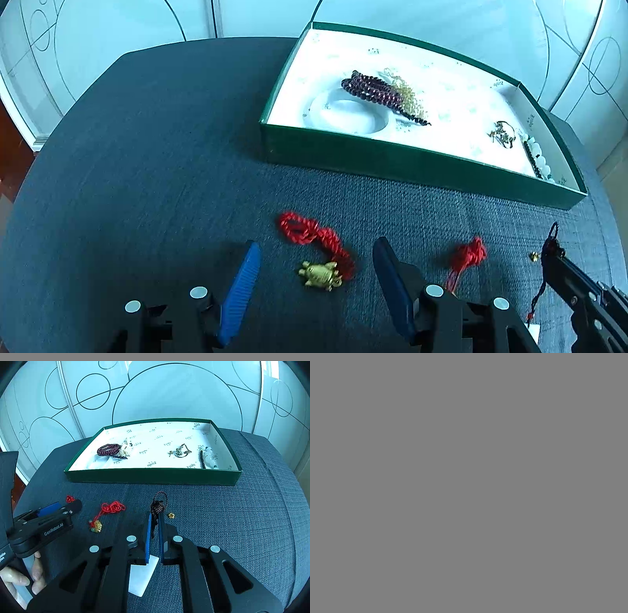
[INFO] depth of the spot at pixel 73,557: 12.2 cm.
[INFO] d(the spot at pixel 183,525, the green tray at pixel 155,476): 8.1 cm.
[INFO] farther from lens, the white tag at pixel 142,575 or the spot at pixel 178,493: The spot at pixel 178,493.
[INFO] depth difference (the green tray at pixel 155,476 farther than the spot at pixel 183,525): 3.4 cm.
[INFO] the spot at pixel 135,478 / the white tag at pixel 142,575 distance: 14.1 cm.
[INFO] farther item, the spot at pixel 192,511 vs the spot at pixel 184,432: The spot at pixel 184,432.
[INFO] the spot at pixel 89,400 to the spot at pixel 184,432 straight line: 36.4 cm.
